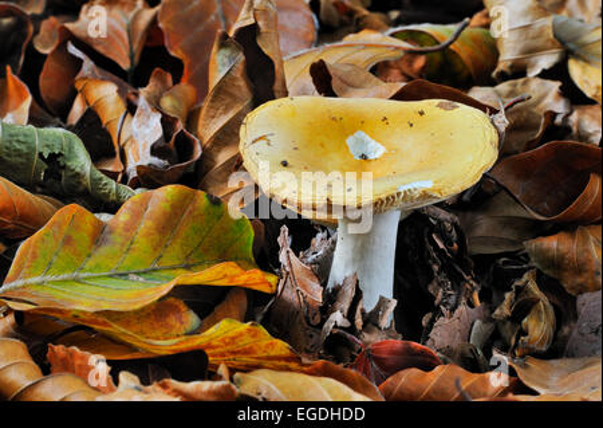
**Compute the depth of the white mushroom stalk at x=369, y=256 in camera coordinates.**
0.317 metres.

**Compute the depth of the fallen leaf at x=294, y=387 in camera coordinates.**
0.271 metres.

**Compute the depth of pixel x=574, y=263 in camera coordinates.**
0.333 metres.

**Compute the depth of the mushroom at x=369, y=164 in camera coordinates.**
0.310 metres.

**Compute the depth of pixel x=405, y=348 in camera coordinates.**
0.292 metres.

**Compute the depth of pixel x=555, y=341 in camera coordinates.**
0.319 metres.

